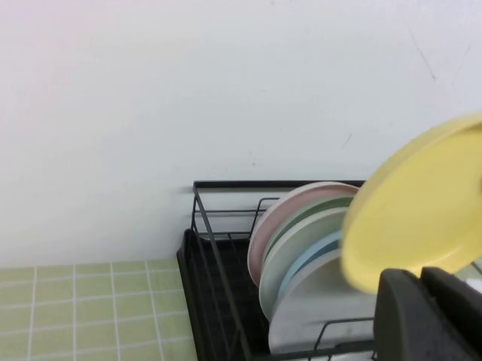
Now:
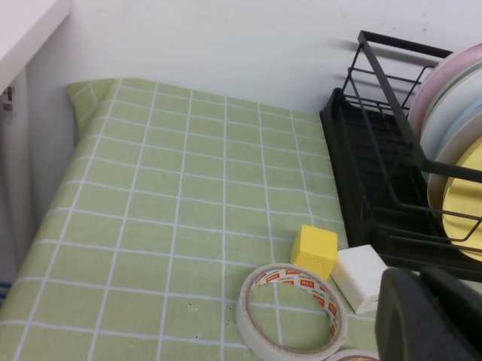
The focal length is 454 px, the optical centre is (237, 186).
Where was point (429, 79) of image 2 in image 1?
[257, 232]
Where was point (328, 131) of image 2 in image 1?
[185, 279]
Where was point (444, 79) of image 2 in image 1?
[269, 231]
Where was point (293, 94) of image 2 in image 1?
[147, 241]
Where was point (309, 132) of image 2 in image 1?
[166, 284]
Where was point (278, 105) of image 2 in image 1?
[135, 254]
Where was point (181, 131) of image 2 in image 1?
[23, 330]
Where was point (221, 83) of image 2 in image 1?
[69, 250]
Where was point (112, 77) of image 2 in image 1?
out of view
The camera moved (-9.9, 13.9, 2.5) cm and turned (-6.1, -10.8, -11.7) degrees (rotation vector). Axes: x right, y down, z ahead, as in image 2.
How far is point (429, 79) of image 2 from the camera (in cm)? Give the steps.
Match in image 1: (257, 232)
Lens distortion: small
With the camera's turn undone = (257, 232) rotated by (6.1, 10.8, 11.7) degrees = (339, 196)
Disparity in y = 196 - 79 = 117 px
Pixels from centre = 196 - 186 = 10 px
Depth = (focal length * move down - pixels from centre * move ahead) / disparity = (454 * 13.9 - 10 * 2.5) / 117 = (6310.6 - 25) / 117 = 6285.6 / 117 = 53.7 cm
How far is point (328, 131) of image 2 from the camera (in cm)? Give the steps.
Match in image 1: (185, 279)
Lens distortion: small
With the camera's turn undone = (185, 279) rotated by (6.1, 10.8, 11.7) degrees = (258, 226)
Disparity in y = 226 - 131 = 95 px
Pixels from centre = 226 - 186 = 40 px
Depth = (focal length * move down - pixels from centre * move ahead) / disparity = (454 * 13.9 - 40 * 2.5) / 95 = (6310.6 - 100) / 95 = 6210.6 / 95 = 65.4 cm
